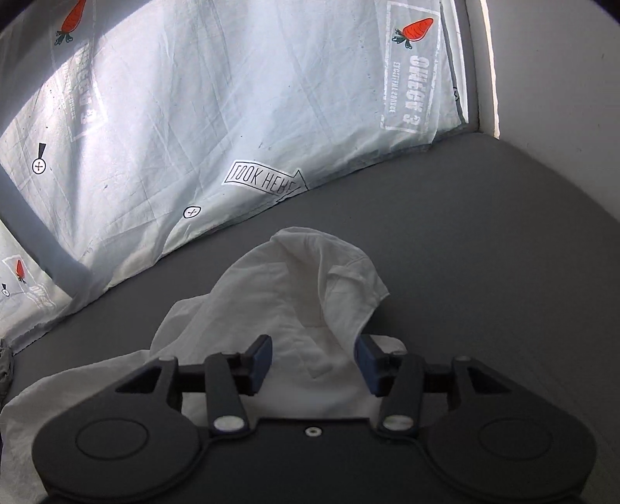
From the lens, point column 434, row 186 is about 361 millimeters away.
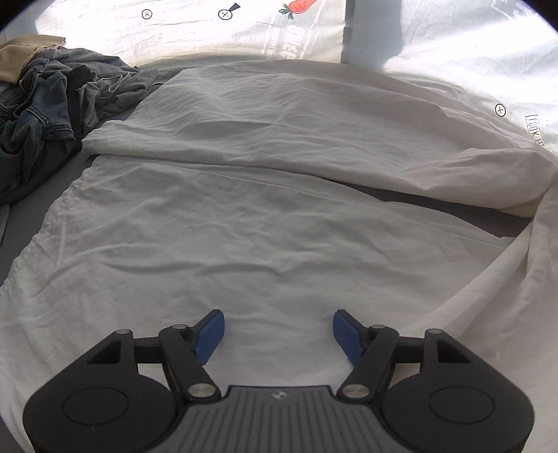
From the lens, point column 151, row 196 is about 217 millimeters away.
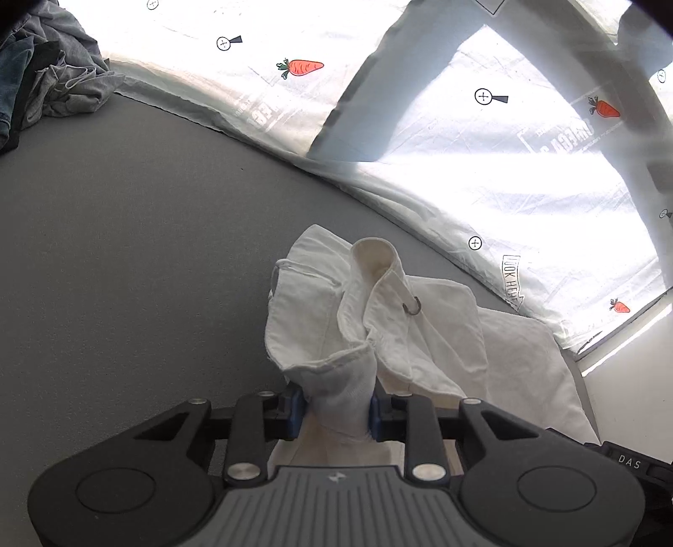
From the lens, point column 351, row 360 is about 115 millimeters away.
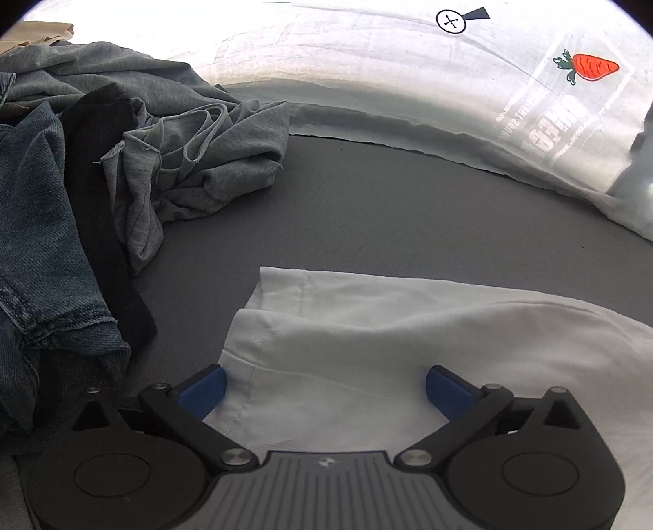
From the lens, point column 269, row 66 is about 251 millimeters away.
